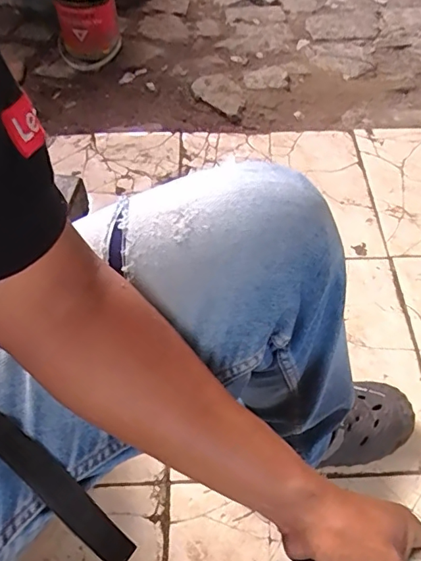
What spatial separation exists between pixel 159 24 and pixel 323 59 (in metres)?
0.470

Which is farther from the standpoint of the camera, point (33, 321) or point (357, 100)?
point (357, 100)

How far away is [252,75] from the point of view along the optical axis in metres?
1.258

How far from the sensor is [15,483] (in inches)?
13.82

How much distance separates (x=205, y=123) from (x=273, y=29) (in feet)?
1.469

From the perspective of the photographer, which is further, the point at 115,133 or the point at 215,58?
the point at 215,58

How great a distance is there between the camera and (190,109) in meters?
1.200

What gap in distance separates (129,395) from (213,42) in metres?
1.282

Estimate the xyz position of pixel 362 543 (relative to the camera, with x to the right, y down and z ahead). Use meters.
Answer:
(0.099, 0.172, 0.304)

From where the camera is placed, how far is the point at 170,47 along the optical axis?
134.6cm

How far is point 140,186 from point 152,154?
9.4 centimetres

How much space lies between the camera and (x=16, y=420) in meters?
0.359

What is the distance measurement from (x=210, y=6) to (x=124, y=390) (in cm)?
148.4

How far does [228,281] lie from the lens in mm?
332

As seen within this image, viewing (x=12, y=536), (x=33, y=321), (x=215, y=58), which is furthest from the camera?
(x=215, y=58)

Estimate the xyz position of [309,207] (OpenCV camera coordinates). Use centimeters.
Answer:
(7.0, -5.1, 34.3)

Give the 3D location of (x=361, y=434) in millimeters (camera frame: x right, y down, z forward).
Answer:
(209, 213, 655)

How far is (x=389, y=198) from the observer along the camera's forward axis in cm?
102.7

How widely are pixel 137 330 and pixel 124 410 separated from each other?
53 mm

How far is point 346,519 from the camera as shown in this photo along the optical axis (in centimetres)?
31.5

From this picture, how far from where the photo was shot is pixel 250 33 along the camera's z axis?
4.626ft

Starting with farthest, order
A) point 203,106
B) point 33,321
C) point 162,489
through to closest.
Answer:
1. point 203,106
2. point 162,489
3. point 33,321

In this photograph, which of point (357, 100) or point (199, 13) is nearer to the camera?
point (357, 100)
